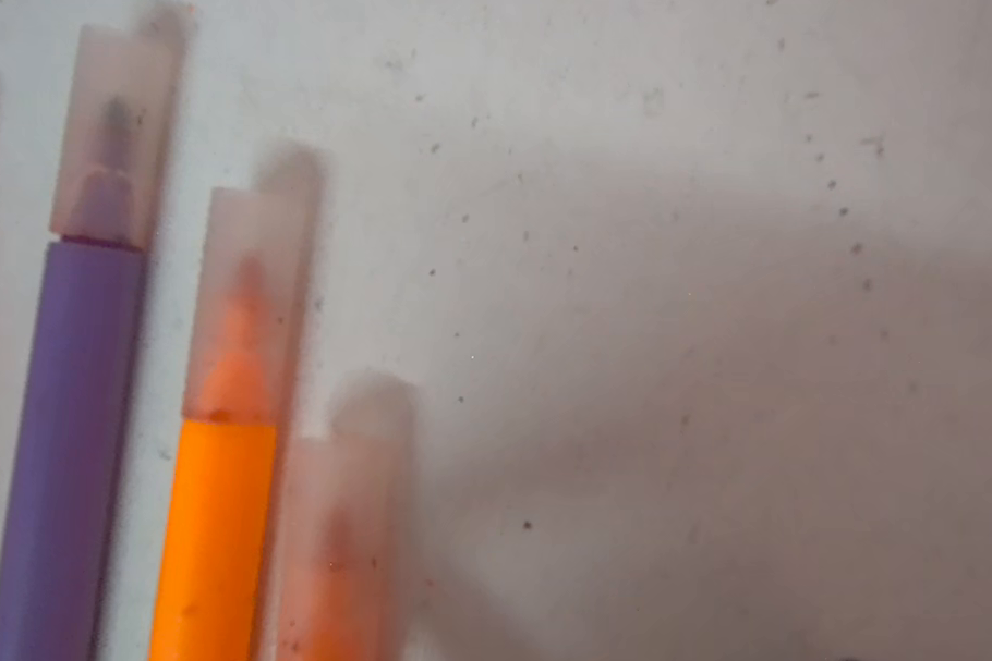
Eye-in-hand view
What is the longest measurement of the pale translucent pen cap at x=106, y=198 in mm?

36 millimeters

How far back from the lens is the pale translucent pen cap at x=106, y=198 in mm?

131 millimeters

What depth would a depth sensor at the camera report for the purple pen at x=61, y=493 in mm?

127 millimeters

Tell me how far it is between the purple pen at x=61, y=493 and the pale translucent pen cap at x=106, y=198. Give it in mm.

49 millimeters

